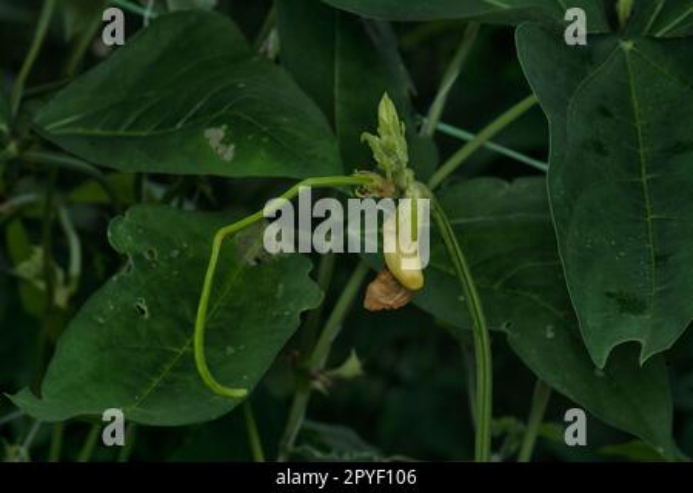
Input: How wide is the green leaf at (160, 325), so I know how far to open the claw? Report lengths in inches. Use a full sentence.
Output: Measured across, the green leaf at (160, 325) comes to 2.8 inches.
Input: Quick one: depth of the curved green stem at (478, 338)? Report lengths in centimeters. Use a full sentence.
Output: Measured from the camera, the curved green stem at (478, 338) is 74.0 centimeters away.
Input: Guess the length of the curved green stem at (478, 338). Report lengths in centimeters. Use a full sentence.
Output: Taking its longest dimension, the curved green stem at (478, 338) measures about 8.2 centimeters.
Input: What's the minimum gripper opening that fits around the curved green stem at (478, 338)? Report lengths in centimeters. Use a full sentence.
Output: The estimated width of the curved green stem at (478, 338) is 0.4 centimeters.
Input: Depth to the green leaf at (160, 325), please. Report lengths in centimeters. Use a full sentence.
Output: Looking through the camera, the green leaf at (160, 325) is about 77.4 centimeters away.
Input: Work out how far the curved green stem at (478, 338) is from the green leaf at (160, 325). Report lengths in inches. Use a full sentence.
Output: From the curved green stem at (478, 338) to the green leaf at (160, 325) it is 4.2 inches.
